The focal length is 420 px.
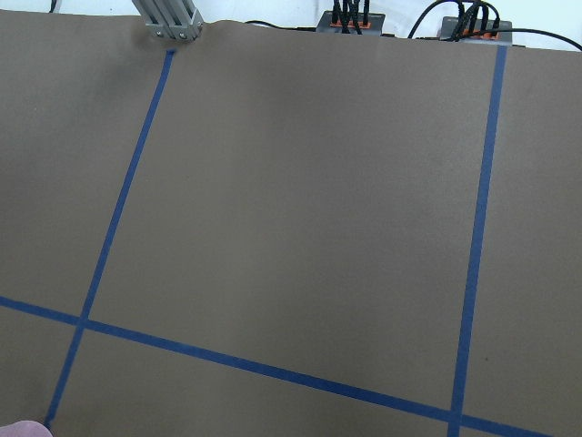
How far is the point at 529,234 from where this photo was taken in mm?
412

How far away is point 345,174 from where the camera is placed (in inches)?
18.19

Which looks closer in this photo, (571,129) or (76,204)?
(571,129)

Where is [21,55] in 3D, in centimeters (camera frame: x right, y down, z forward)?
(-38.5, -22.9, 59.5)

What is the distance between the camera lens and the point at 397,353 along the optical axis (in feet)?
1.315

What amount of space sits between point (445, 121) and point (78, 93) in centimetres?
46.6

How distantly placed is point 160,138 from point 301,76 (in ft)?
0.618

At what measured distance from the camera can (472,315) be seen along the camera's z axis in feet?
1.312

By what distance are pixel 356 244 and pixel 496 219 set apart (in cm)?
14.1

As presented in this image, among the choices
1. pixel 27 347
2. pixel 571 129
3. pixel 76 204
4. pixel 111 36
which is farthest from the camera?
pixel 111 36

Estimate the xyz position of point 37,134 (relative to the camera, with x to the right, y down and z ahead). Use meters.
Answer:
(-0.333, -0.109, 0.549)

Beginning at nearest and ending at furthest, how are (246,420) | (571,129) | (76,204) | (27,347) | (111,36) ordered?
(246,420) < (571,129) < (27,347) < (76,204) < (111,36)

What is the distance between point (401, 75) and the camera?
1.591ft

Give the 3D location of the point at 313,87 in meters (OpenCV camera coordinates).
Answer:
(0.026, -0.154, 0.499)

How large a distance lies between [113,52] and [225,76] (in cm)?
17.0

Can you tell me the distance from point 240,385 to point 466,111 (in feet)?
1.229

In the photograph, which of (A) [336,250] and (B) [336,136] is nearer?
(A) [336,250]

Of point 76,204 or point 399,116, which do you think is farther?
point 76,204

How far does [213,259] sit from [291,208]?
0.102m

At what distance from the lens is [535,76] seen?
456 millimetres

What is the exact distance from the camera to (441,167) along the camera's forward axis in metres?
0.446

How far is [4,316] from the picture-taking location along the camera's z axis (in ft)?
1.580

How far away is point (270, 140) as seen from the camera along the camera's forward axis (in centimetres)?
48.9
